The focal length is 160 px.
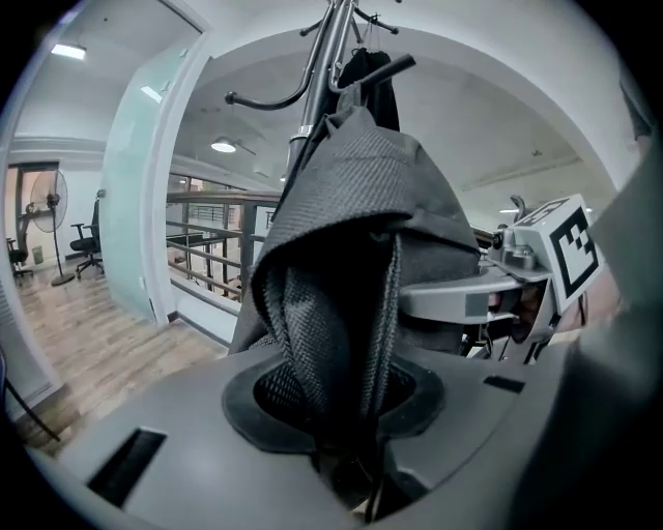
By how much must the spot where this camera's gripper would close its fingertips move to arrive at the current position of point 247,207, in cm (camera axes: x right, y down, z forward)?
(-42.8, -34.1, 62.6)

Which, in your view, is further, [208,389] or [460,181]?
[460,181]

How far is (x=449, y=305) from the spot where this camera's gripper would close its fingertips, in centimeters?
8.3

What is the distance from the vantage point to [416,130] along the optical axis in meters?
2.48

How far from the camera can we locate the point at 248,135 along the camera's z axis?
2.82 m

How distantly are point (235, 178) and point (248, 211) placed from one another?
4411 mm

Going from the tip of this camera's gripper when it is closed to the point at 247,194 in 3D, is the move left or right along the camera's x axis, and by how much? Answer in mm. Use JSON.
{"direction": "left", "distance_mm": 422}

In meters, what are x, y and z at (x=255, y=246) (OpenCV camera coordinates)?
(-0.402, -0.089, 0.818)

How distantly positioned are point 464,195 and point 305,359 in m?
6.81

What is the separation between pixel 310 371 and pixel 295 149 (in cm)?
20.8

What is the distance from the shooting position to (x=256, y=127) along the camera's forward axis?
2735 millimetres

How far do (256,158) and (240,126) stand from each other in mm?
957

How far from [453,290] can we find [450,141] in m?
4.49

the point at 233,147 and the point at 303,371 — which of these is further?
the point at 233,147

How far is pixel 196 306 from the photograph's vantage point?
1006mm

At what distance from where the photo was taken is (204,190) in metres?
0.79

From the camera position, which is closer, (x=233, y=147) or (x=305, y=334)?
(x=305, y=334)

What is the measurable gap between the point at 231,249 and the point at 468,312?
20.832 feet

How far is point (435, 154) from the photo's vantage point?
3.05m

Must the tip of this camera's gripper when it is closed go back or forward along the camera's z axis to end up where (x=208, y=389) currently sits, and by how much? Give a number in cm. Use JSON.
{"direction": "back", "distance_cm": 6.6}

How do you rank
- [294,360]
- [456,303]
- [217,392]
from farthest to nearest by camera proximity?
[456,303] > [294,360] > [217,392]

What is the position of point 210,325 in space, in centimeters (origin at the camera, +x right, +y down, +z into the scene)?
(-81.4, 43.6, 89.7)

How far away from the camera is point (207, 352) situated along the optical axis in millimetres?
758

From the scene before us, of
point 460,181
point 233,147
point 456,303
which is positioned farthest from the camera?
point 460,181

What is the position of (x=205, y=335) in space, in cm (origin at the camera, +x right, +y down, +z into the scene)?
(-85.8, 51.3, 87.5)

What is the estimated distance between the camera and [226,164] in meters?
3.21

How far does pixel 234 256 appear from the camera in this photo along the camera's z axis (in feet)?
16.91
